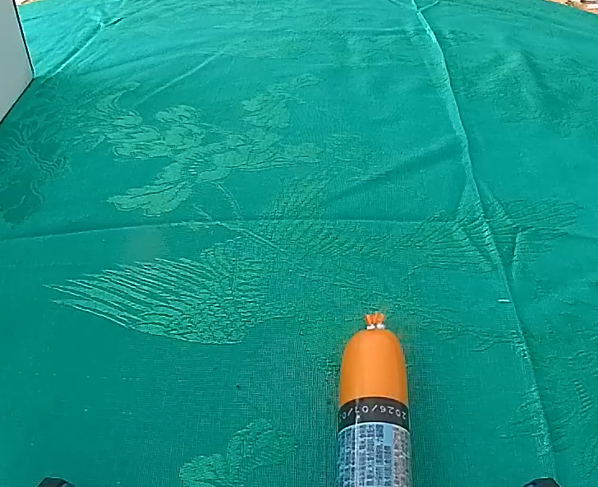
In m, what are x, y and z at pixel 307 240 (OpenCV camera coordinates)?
(0.003, -0.001, 0.164)

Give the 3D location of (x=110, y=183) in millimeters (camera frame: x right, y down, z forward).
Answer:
(-73, -25, 190)

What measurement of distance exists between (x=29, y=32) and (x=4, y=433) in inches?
14.41

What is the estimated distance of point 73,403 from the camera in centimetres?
12.1

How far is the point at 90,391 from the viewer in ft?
0.41

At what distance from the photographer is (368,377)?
0.366ft

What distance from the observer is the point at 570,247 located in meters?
0.17

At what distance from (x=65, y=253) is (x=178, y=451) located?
8.6 centimetres

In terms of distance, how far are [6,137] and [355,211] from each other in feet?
0.59

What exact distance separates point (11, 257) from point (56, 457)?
8.4 centimetres

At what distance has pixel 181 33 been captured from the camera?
1.022ft

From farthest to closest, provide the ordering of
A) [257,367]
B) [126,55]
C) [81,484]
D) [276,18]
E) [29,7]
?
[29,7] > [276,18] > [126,55] > [257,367] > [81,484]

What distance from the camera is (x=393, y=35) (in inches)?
12.05

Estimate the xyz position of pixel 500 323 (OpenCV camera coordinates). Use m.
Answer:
(0.060, 0.022, 0.140)

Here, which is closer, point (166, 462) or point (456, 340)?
point (166, 462)

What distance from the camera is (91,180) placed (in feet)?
0.63

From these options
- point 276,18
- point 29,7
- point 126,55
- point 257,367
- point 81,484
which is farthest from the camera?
point 29,7

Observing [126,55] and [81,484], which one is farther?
[126,55]

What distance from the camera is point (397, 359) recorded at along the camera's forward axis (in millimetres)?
116

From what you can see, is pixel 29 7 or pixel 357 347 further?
pixel 29 7

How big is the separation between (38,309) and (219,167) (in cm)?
8.7

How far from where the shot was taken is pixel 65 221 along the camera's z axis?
0.17m

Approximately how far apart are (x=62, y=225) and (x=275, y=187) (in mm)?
80
